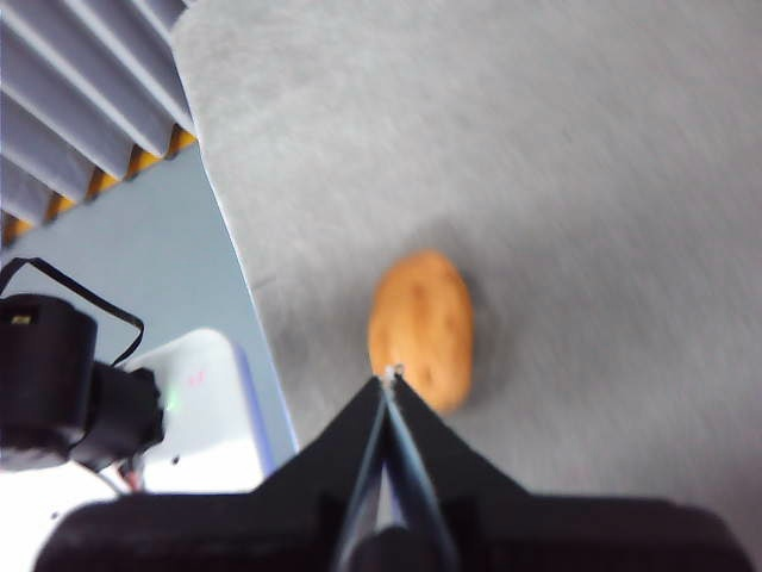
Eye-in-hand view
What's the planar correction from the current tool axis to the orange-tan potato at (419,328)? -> right: 17 millimetres, then down: 60 millimetres
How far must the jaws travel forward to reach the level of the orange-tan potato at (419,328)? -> 158 millimetres
